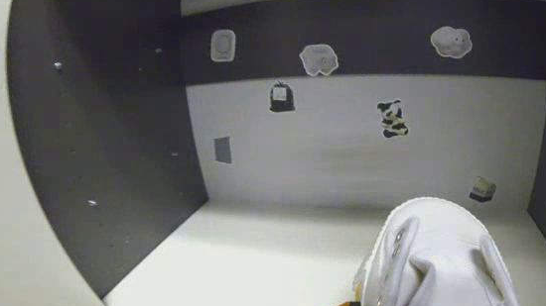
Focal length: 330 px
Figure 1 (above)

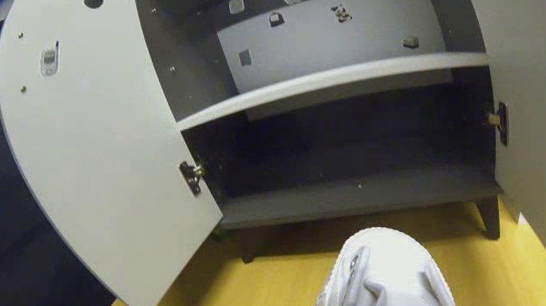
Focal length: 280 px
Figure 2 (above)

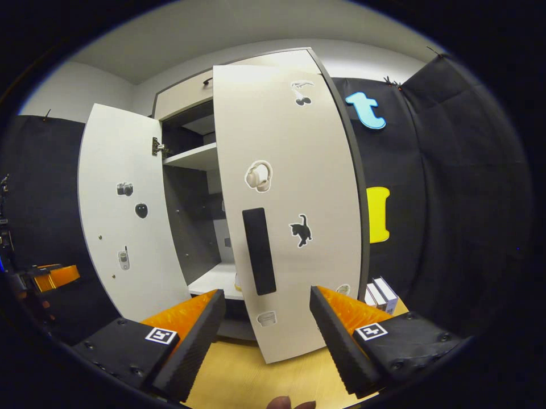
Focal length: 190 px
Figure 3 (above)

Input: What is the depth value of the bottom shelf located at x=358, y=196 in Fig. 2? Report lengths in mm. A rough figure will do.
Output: Roughly 392 mm.
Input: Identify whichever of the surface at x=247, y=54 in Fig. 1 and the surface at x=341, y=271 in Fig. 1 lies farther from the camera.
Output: The surface at x=247, y=54 in Fig. 1.
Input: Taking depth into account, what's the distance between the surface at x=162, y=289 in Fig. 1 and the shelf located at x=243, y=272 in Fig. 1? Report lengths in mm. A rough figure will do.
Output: Roughly 98 mm.
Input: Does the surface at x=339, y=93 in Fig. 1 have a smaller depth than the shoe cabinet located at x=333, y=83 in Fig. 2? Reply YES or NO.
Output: NO.
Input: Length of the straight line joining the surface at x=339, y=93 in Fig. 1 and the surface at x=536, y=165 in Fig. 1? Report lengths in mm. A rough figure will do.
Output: Roughly 289 mm.
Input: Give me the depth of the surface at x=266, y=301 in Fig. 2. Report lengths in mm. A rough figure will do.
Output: Roughly 395 mm.
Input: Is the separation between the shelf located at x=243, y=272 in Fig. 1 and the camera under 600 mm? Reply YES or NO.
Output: YES.
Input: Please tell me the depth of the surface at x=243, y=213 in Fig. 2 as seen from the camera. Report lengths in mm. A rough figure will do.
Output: Roughly 465 mm.
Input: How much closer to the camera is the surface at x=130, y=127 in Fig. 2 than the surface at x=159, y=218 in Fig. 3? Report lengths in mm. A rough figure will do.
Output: 61 mm.
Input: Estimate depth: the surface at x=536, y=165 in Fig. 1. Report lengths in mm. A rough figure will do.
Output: Roughly 313 mm.
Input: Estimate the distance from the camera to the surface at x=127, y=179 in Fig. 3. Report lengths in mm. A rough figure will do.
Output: Roughly 311 mm.
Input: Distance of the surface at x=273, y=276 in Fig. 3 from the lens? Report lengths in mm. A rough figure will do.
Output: Roughly 308 mm.
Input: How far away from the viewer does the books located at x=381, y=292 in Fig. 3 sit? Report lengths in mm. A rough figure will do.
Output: Roughly 464 mm.
